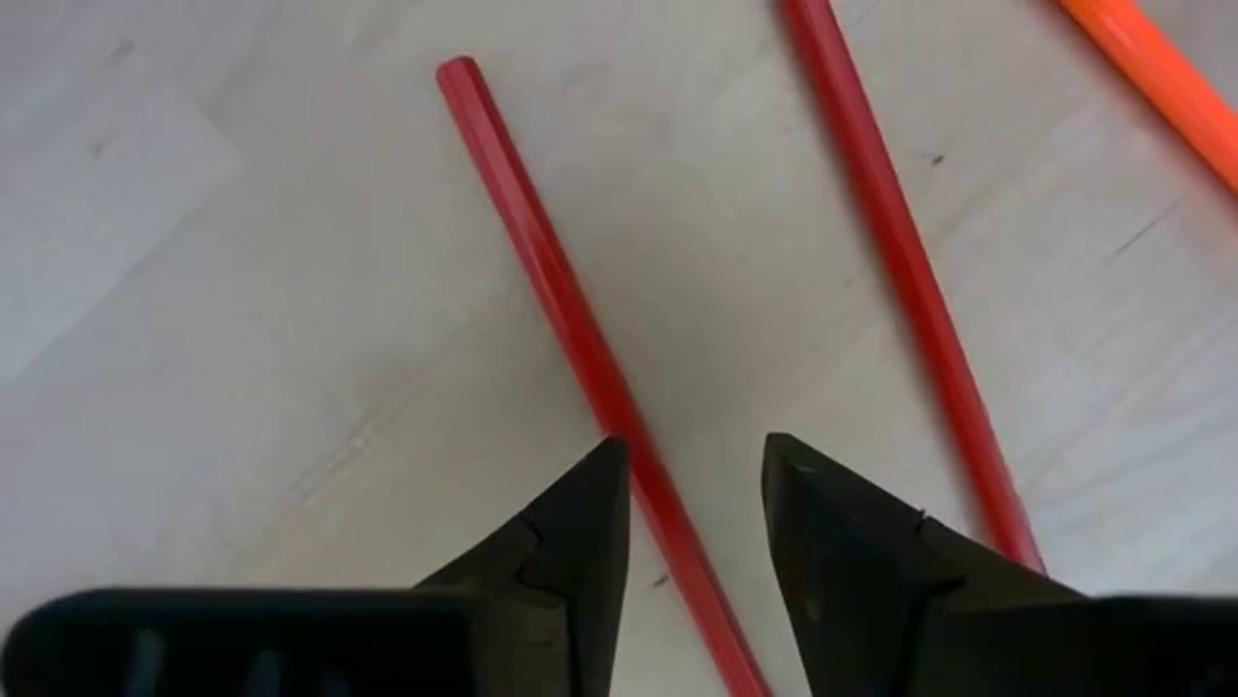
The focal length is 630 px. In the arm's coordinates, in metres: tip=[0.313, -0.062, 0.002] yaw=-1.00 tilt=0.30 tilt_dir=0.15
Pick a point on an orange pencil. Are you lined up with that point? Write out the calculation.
Orange pencil: pixel (1142, 49)
Spot straight below the gripper: (670, 451)
Gap right in the image: about 0.086 m
Gap up in the image: about 0.074 m
Image right, in the arm's axes = (cos(yaw), sin(yaw)) = (cos(-1.00), sin(-1.00)) = (0.540, -0.841)
Image up, in the arm's axes = (-sin(yaw), cos(yaw)) = (0.841, 0.540)
Move = gap right * image right + gap up * image up = 0.086 * (0.540, -0.841) + 0.074 * (0.841, 0.540) = (0.109, -0.032) m
Goal = tip + move = (0.313, -0.062) + (0.109, -0.032) = (0.422, -0.094) m
Length of the move = sqrt(0.109^2 + (-0.032)^2) = 0.114 m
Lined up (within 0.02 m)? 0.114 >= 0.02, so no
